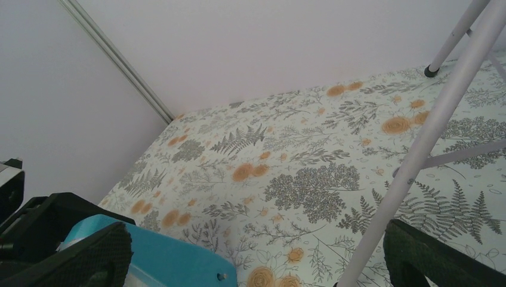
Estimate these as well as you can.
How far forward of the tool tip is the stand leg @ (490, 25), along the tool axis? 0.101 m.
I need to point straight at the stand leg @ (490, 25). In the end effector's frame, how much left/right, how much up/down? Right by 0.137 m, then up by 0.071 m.
